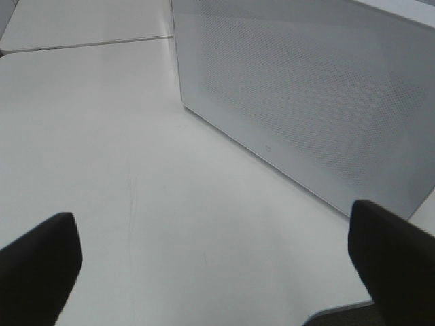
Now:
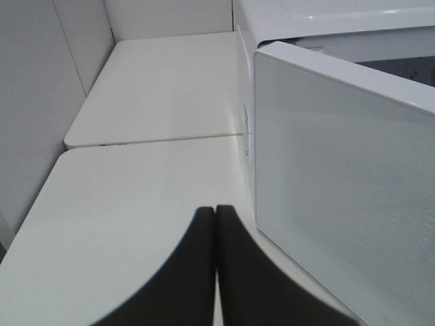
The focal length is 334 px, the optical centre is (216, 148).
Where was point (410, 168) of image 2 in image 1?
[269, 22]
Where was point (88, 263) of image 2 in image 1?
[41, 139]
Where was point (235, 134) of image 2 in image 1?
[166, 37]
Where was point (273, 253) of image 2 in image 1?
[196, 123]
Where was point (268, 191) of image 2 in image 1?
[187, 69]
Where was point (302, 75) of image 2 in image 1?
out of view
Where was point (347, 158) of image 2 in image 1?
[234, 24]
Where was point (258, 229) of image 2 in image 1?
[185, 106]
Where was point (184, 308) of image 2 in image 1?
on the gripper
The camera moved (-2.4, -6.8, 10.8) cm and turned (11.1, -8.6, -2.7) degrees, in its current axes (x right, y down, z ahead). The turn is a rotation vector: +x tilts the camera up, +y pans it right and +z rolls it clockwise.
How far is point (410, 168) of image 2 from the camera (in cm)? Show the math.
In image 1: (269, 22)
Lens distortion: small
Without the rotation = (269, 22) rotated by (-11.1, 8.6, 2.7) degrees = (322, 92)
Parallax in x = 322 − 410 = -88 px
Pixels from centre = 322 − 216 = 106 px
Depth = (focal length × move right − pixels from centre × move ahead) / parallax = (334 × (-2.4) − 106 × 10.8) / (-88) = (-801.6 − 1144.8) / (-88) = -1946.4 / (-88) = 22.1 cm
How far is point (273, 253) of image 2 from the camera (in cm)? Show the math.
In image 1: (196, 123)
Lens distortion: small
Without the rotation = (196, 123) rotated by (-11.1, 8.6, 2.7) degrees = (246, 188)
Parallax in y = 188 − 253 = -65 px
Pixels from centre = 188 − 148 = 40 px
Depth = (focal length × move down − pixels from centre × move ahead) / parallax = (334 × (-6.8) − 40 × 10.8) / (-65) = (-2271.2 − 432) / (-65) = -2703.2 / (-65) = 41.6 cm
